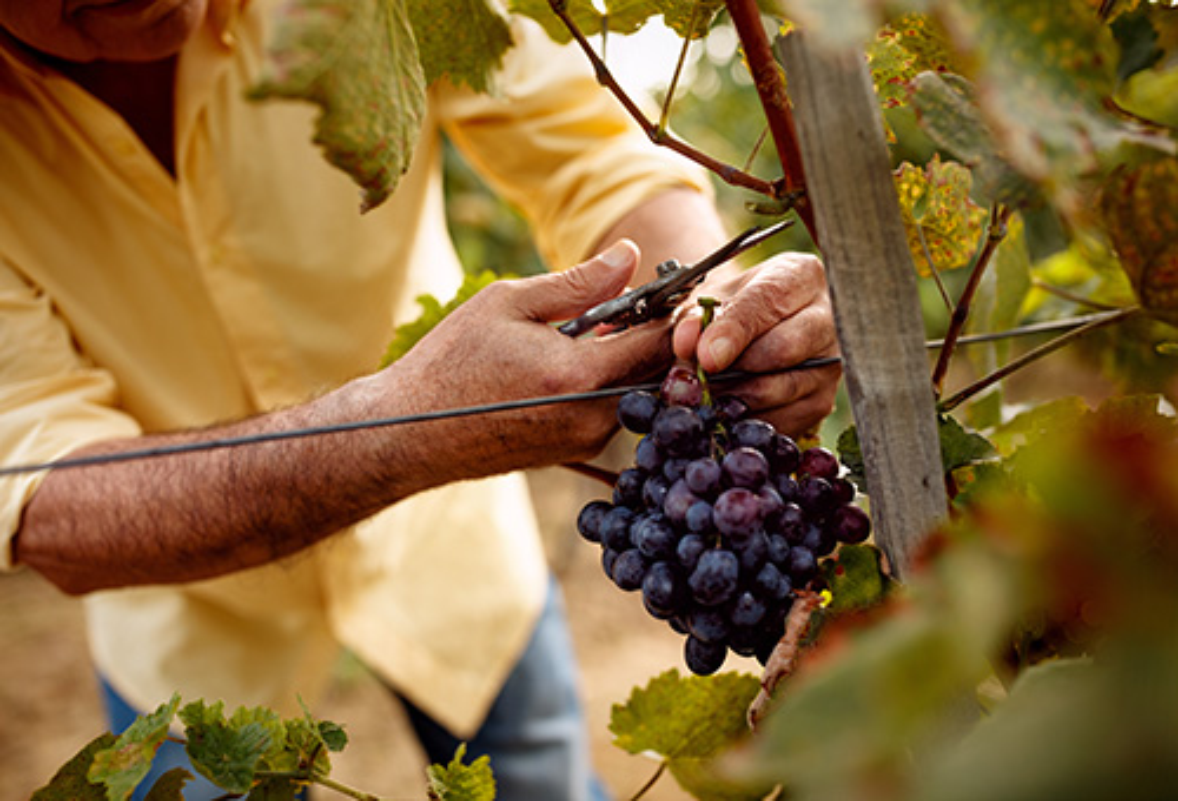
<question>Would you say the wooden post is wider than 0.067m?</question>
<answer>No</answer>
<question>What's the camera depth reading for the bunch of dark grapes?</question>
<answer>0.687m</answer>
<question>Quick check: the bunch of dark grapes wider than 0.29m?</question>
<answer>No</answer>
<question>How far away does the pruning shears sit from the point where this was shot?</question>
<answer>0.798m</answer>
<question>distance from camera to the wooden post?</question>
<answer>0.628m</answer>
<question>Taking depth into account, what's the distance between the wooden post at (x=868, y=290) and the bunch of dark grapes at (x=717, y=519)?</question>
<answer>0.143m</answer>
